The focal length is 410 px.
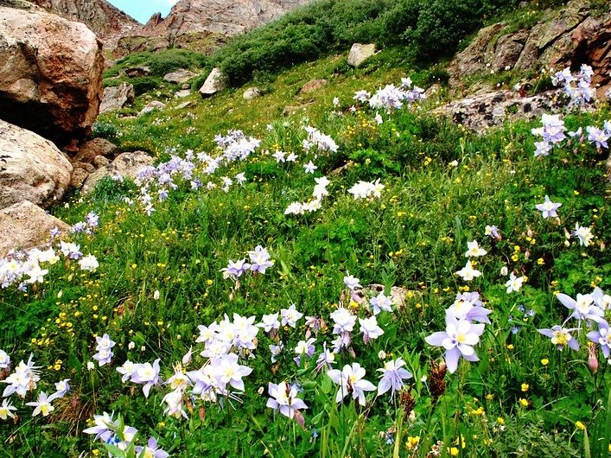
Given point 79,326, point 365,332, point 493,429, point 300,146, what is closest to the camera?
point 493,429

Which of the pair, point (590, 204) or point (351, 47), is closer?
point (590, 204)

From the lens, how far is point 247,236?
4224 millimetres

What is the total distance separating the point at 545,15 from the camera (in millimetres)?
9719

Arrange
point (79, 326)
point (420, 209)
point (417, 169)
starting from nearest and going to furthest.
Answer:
point (79, 326), point (420, 209), point (417, 169)

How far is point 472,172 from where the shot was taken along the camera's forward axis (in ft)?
15.8

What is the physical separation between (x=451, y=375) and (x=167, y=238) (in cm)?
301

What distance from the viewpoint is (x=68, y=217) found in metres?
6.31

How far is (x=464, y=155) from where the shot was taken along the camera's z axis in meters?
5.26

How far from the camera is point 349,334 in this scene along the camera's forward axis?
235 cm

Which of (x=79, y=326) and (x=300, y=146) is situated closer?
(x=79, y=326)

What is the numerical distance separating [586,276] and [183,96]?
23.8m

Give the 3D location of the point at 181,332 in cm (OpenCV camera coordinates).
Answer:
(-91, 76, 299)

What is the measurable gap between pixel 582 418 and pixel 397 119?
4760 millimetres

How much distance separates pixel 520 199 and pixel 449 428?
9.42ft

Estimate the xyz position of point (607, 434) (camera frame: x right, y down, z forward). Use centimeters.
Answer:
(114, 78, 159)

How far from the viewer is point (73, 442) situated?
2294 mm

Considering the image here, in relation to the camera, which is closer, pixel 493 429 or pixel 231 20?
pixel 493 429

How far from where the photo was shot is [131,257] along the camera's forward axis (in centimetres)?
405

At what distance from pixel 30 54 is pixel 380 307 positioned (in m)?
8.67

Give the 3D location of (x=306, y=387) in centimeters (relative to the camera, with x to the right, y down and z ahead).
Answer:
(0, 86, 223)

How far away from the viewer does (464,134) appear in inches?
228

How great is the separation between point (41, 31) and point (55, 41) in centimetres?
30
